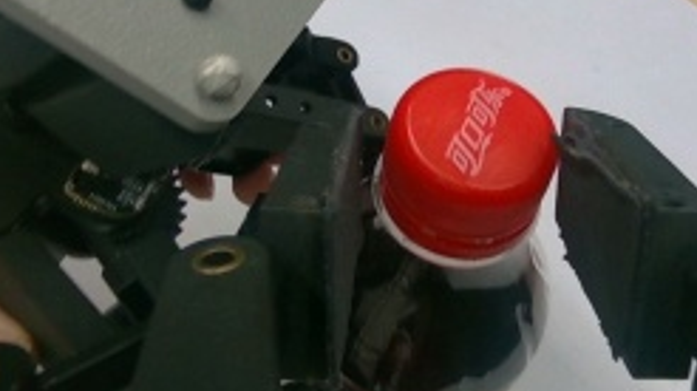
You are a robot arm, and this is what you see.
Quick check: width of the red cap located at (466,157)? Maybe 2.9 centimeters.
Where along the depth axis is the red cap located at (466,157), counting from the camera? Estimated at 10.3 centimeters.
